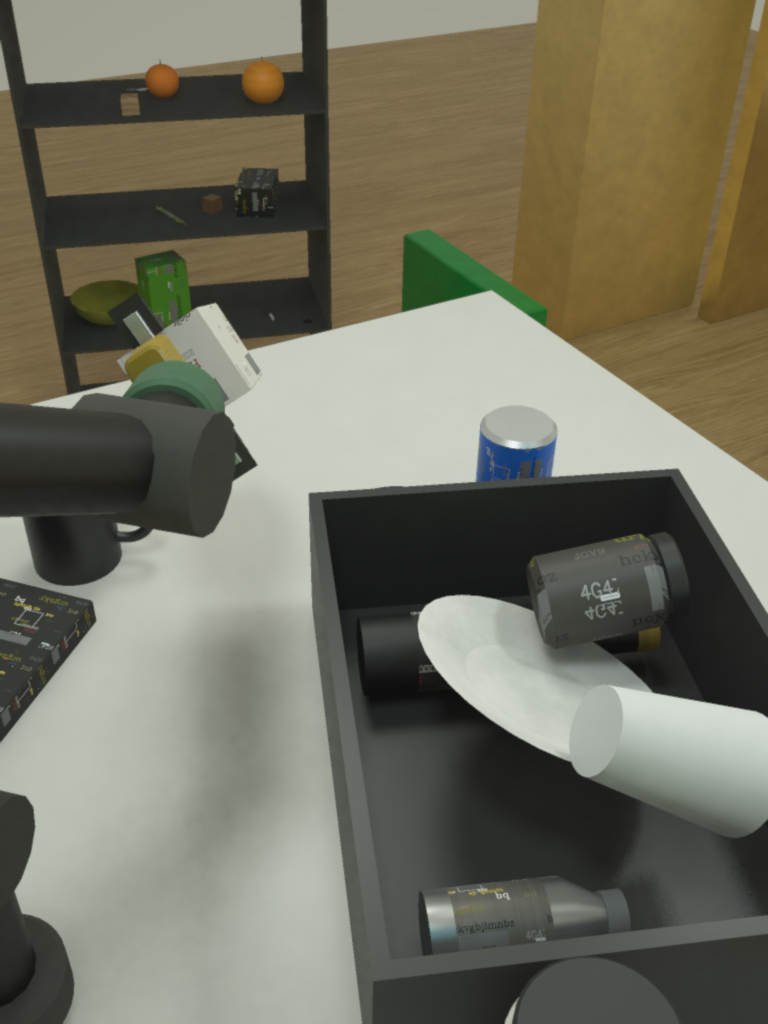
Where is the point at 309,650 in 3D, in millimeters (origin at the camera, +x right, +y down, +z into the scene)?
(-60, 112, 861)

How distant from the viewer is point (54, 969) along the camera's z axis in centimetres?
60.6

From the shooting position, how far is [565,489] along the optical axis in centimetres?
84.9

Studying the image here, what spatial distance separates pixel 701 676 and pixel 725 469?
1.050 ft

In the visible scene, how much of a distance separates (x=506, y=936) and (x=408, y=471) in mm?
535

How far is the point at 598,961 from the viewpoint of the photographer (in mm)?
504

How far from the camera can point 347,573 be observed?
87.1cm

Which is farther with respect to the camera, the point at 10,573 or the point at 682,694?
the point at 10,573

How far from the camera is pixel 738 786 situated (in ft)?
1.96

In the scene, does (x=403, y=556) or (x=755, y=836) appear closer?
(x=755, y=836)

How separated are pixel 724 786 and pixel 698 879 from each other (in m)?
0.13

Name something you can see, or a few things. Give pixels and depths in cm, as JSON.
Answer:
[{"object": "bottle", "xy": [516, 914], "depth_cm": 61.6}, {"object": "jar", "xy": [608, 589], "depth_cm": 73.4}]

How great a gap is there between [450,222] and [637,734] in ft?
10.19

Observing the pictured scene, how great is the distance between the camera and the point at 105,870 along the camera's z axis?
69.7 centimetres

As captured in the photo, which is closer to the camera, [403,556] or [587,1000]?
[587,1000]

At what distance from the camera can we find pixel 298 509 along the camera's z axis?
3.313 ft

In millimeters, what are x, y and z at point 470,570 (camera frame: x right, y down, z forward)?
(72, 49, 887)

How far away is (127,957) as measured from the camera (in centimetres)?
64.9
